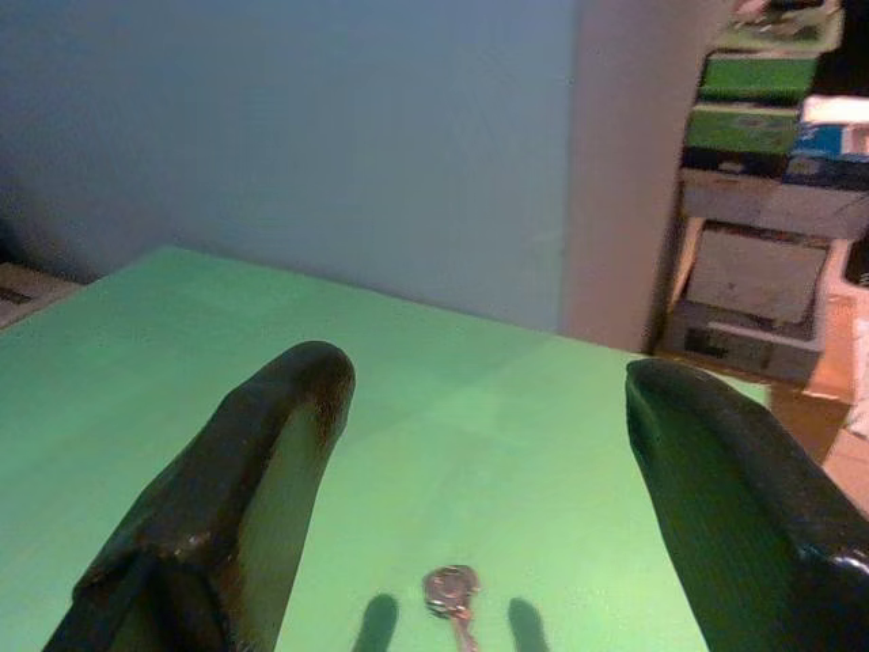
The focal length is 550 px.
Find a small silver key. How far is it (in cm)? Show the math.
Pixel: (454, 598)
Opposite edges: (428, 608), (471, 608)
Span in the image = 471 - 428 = 43 px
Actual span ≈ 2.1 cm
Distance = focal length · actual span / span in the image = 550 · 2.1 / 43 = 26.9 cm
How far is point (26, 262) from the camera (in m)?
0.873
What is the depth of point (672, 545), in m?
0.083
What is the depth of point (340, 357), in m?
0.101
